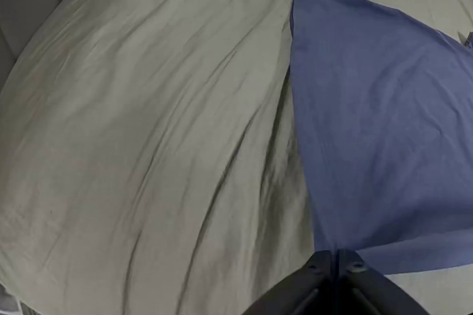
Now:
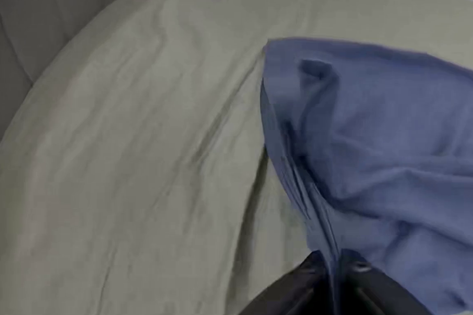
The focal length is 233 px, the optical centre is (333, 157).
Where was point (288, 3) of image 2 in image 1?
out of view
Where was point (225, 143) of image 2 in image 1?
[272, 34]
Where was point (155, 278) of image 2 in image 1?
[225, 98]
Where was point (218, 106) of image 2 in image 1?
[265, 15]
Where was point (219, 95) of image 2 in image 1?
[265, 9]
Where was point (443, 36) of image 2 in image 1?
[416, 4]
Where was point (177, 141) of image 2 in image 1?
[239, 29]
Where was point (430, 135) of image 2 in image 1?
[395, 54]
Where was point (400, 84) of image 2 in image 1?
[379, 24]
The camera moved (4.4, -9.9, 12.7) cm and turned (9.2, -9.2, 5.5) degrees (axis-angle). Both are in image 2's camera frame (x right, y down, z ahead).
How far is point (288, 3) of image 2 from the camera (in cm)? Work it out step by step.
In image 1: out of view, so can't triangulate
Estimated depth ≈ 33.7 cm
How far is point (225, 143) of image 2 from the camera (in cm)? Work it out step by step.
In image 1: (272, 34)
Lens distortion: too large to triangulate
Estimated depth ≈ 18.2 cm
